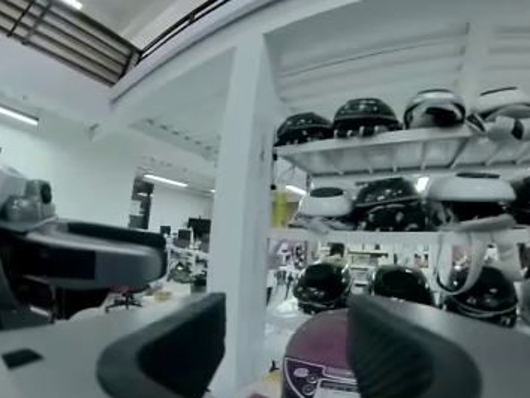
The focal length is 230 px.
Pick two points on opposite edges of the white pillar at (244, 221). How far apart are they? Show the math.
True size ≈ 30.0 cm
Endpoints: (211, 219), (269, 223)
Size in the image = √((269 − 211)² + (223 − 219)²) = 58 px
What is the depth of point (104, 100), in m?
2.406
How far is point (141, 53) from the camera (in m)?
2.856
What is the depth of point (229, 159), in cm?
116.2
